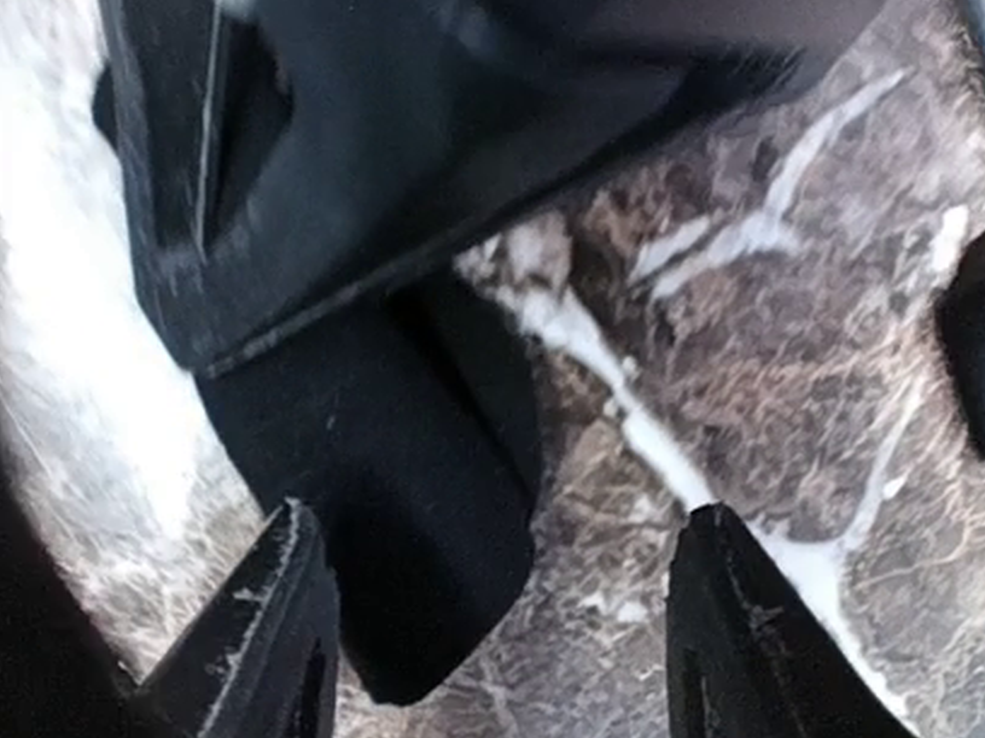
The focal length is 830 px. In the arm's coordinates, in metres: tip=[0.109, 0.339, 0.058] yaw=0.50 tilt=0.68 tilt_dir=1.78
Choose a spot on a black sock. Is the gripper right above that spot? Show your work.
Black sock: at (382, 493)
Spot straight below the gripper: (454, 484)
Error right in the picture ~ -0.009 m
Error up in the picture ~ -0.001 m
Picture right, in the arm's axes = (cos(yaw), sin(yaw)) = (cos(0.50), sin(0.50)) = (0.878, 0.479)
Picture up, in the arm's axes = (-sin(yaw), cos(yaw)) = (-0.479, 0.878)
Move = error right * picture right + error up * picture up = -0.009 * (0.878, 0.479) + (-0.001) * (-0.479, 0.878) = (-0.007, -0.005) m
Target = tip + move = (0.109, 0.339) + (-0.007, -0.005) = (0.102, 0.334) m
Length of the move = sqrt((-0.007)**2 + (-0.005)**2) = 0.009 m
Lined up (within 0.02 m)? 0.009 < 0.02, so yes
